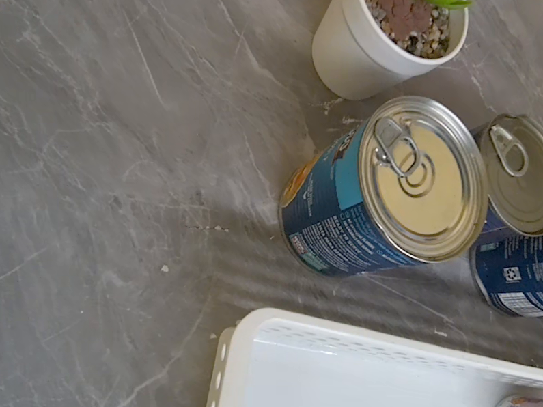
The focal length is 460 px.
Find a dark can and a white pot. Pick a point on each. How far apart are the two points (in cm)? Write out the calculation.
Dark can: at (519, 153), depth ~ 28.6 cm
White pot: at (360, 63), depth ~ 31.4 cm
Gap across the image ~ 11.4 cm
Depth gap = 31.4 - 28.6 = 2.8 cm
Distance = sqrt(gap across the image**2 + depth gap**2) = sqrt(11.4**2 + 2.8**2) = 11.7 cm
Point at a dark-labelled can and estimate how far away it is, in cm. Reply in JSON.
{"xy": [382, 205], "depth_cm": 23.4}
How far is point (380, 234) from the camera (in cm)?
23.1
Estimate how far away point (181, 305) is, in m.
0.286
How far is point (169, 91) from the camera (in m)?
0.309
